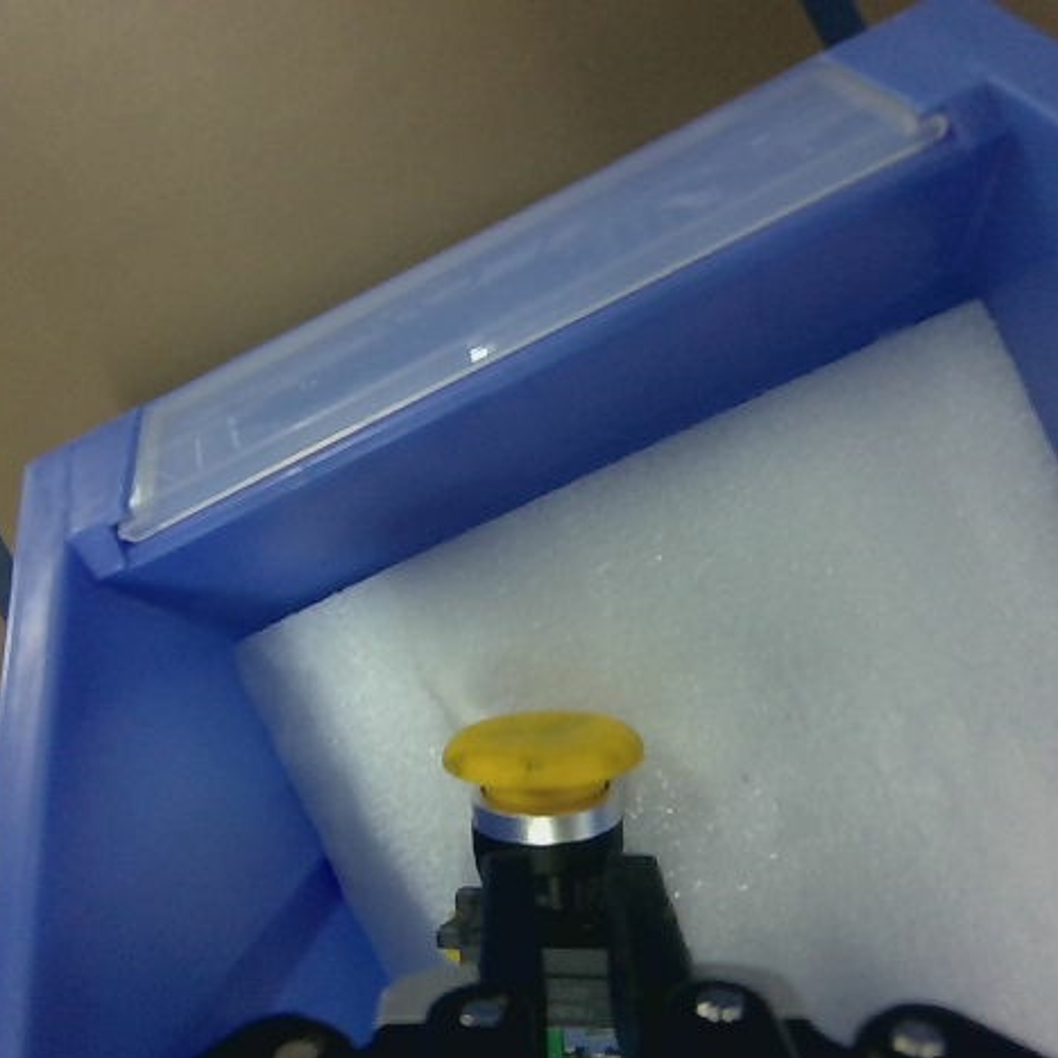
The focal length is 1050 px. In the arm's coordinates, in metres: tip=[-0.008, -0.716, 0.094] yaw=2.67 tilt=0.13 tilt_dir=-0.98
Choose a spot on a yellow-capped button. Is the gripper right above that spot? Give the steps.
Yellow-capped button: at (549, 760)
Spot straight below the gripper: (568, 915)
Error right in the picture ≈ -0.004 m
Error up in the picture ≈ 0.018 m
Picture right, in the arm's axes = (cos(yaw), sin(yaw)) = (cos(2.67), sin(2.67)) = (-0.891, 0.454)
Picture up, in the arm's axes = (-sin(yaw), cos(yaw)) = (-0.454, -0.891)
Move = error right · picture right + error up · picture up = -0.004 · (-0.891, 0.454) + 0.018 · (-0.454, -0.891) = (-0.005, -0.018) m
Target = tip + move = (-0.008, -0.716) + (-0.005, -0.018) = (-0.013, -0.734) m
Distance to move = √((-0.005)² + (-0.018)²) = 0.019 m
Lined up (within 0.02 m)? 0.019 < 0.02, so yes
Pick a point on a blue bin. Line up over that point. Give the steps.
Blue bin: at (945, 159)
Spot straight below the gripper: (568, 915)
Error right in the picture ≈ 0.063 m
Error up in the picture ≈ 0.122 m
Picture right, in the arm's axes = (cos(yaw), sin(yaw)) = (cos(2.67), sin(2.67)) = (-0.891, 0.454)
Picture up, in the arm's axes = (-sin(yaw), cos(yaw)) = (-0.454, -0.891)
Move = error right · picture right + error up · picture up = 0.063 · (-0.891, 0.454) + 0.122 · (-0.454, -0.891) = (-0.112, -0.080) m
Target = tip + move = (-0.008, -0.716) + (-0.112, -0.080) = (-0.120, -0.796) m
Distance to move = √((-0.112)² + (-0.080)²) = 0.138 m
Already lined up (within 0.02 m)? 0.138 ≥ 0.02, so no
